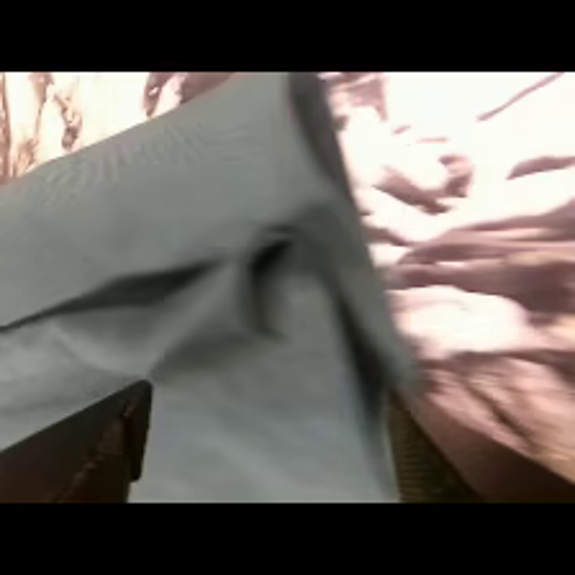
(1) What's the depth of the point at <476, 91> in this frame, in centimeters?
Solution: It's 15.4 cm away.
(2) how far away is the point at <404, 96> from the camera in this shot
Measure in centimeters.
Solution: 16.3 cm from the camera.
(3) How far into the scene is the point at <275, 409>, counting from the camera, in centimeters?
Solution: The camera is 24.6 cm from the point at <275, 409>.
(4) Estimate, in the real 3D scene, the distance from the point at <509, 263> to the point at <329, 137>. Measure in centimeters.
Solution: 6.5 cm
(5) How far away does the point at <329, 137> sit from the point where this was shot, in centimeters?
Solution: 17.9 cm.
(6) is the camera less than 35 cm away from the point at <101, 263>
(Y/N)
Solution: Y
